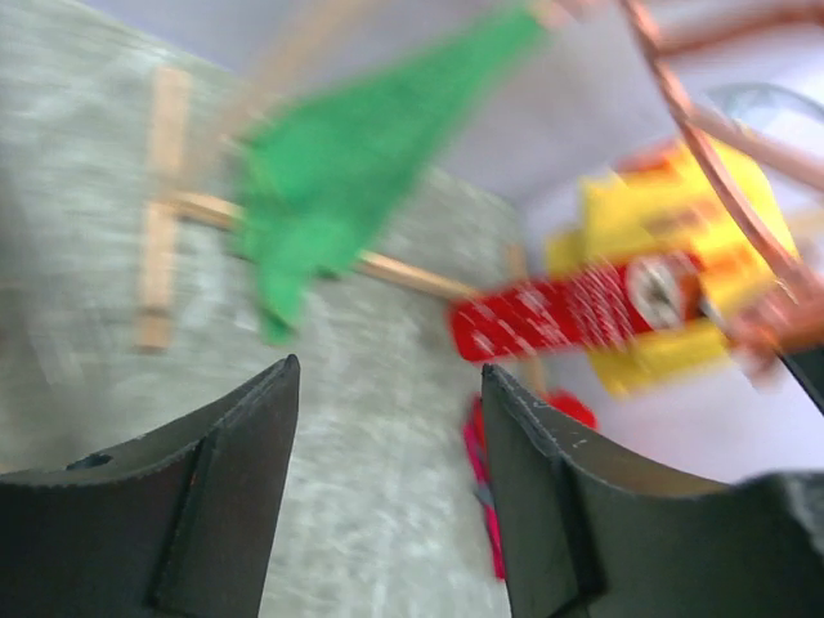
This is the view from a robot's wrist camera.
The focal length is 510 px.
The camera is 0.412 meters above the floor.
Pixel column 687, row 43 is 0.395 meters above the floor.
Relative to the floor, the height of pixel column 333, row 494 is 0.000 meters.
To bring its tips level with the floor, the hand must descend 0.308 meters.
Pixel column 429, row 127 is 0.186 meters above the floor.
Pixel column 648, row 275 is 0.293 meters above the floor.
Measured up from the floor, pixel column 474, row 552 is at 0.000 meters.
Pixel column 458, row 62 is 0.236 meters above the floor.
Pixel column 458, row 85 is 0.227 meters above the floor.
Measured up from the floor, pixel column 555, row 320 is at 0.199 meters.
